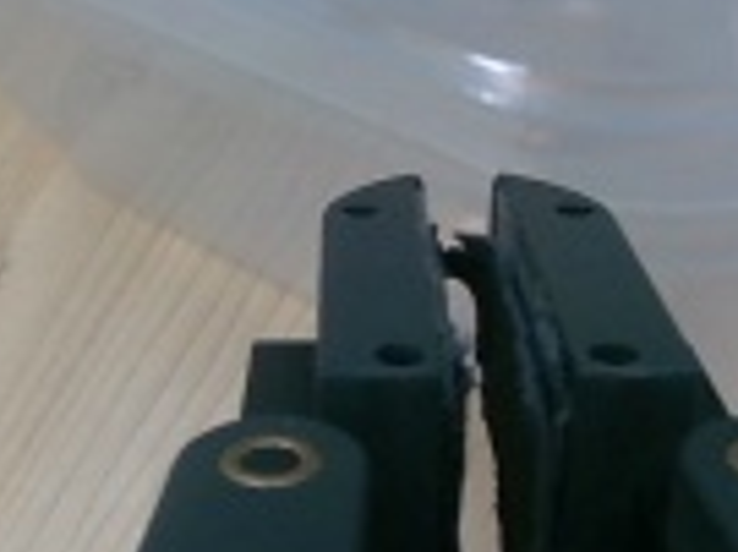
Measured from the camera, the surface at (139, 297) is 9.3 inches away.
In this image, the depth of the surface at (79, 467) is roughly 8.7 inches.
Out of the surface at (358, 483) and the surface at (232, 286), closest to the camera is the surface at (358, 483).
The distance of the surface at (358, 483) from the surface at (697, 543) is about 0.8 inches.
From the viewpoint of this photo, the surface at (41, 161) is 10.2 inches away.
The scene depth at the surface at (697, 543) is 2.9 inches.
Measured from the camera, the surface at (265, 303) is 8.9 inches away.
The distance of the surface at (265, 303) from the surface at (139, 297) is about 1.1 inches.
